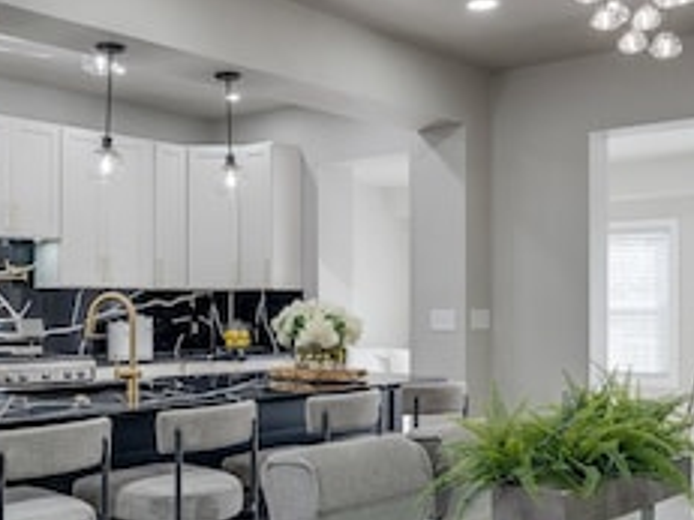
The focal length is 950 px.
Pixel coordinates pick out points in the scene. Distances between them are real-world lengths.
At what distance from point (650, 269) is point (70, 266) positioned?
540cm

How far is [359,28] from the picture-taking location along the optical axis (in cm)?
488

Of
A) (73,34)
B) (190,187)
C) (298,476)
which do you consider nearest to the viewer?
(298,476)

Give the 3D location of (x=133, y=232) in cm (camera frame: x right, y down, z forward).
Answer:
(-144, -18, 628)

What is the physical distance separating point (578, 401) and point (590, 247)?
335 centimetres

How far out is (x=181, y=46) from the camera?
3.86 metres

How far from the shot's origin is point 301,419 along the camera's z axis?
4117 mm

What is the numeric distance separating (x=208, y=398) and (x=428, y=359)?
7.78 feet

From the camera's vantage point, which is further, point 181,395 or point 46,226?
point 46,226

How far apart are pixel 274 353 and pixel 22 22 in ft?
12.9

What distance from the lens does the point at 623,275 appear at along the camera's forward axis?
918 cm

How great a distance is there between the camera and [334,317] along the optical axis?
4248mm

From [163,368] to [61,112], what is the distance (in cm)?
191

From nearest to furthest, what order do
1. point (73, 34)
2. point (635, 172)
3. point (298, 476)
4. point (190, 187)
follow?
point (298, 476) → point (73, 34) → point (190, 187) → point (635, 172)

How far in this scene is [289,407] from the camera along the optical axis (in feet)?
13.2

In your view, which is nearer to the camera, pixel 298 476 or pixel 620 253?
pixel 298 476

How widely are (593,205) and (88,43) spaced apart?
3.10m

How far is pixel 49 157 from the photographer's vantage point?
579 centimetres

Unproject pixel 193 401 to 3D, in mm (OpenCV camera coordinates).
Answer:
(-582, 531, 3515)

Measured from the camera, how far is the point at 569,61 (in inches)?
223

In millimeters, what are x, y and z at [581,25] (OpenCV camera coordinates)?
(1124, -1152, 5017)

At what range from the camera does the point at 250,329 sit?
23.5ft

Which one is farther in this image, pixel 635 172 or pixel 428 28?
pixel 635 172
